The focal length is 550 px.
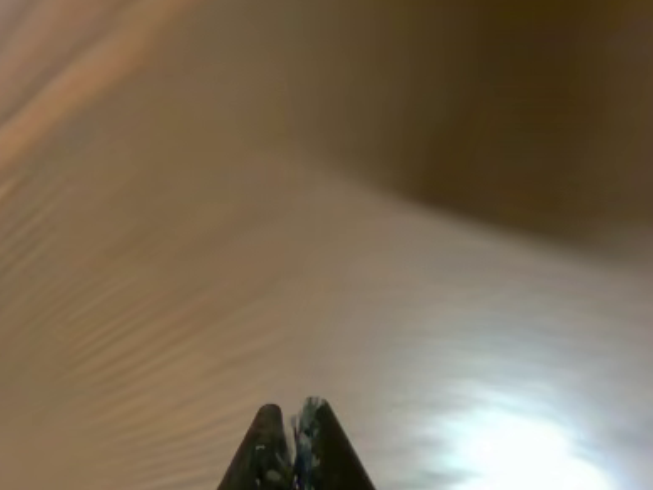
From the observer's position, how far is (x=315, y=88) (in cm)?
16.0

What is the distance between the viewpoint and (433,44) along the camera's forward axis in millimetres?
146

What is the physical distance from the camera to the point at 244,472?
7.0 cm

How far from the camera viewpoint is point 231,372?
0.186m

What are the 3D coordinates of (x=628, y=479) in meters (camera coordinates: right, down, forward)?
(0.075, 0.059, 0.142)

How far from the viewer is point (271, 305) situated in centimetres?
17.6

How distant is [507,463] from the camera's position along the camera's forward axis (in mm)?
153

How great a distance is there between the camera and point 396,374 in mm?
163

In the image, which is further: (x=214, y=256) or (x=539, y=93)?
(x=214, y=256)

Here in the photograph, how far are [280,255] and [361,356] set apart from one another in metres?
0.040

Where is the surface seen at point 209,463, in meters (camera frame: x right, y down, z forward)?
(-0.043, 0.080, 0.195)

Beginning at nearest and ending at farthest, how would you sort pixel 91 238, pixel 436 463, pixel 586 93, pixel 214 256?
pixel 586 93, pixel 436 463, pixel 214 256, pixel 91 238

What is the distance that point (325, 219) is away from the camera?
164 mm

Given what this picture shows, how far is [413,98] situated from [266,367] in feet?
0.314

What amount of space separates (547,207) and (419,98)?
0.043 metres

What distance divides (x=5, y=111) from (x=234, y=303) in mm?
128

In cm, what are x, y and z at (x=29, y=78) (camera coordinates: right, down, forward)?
(-11.6, -6.5, 20.4)

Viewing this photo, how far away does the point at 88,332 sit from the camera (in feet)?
0.691

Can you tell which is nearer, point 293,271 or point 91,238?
point 293,271

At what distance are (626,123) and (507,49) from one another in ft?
0.107

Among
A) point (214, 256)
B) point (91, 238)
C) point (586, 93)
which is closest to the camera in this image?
point (586, 93)

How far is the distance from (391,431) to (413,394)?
14 mm

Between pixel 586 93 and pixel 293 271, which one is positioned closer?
pixel 586 93
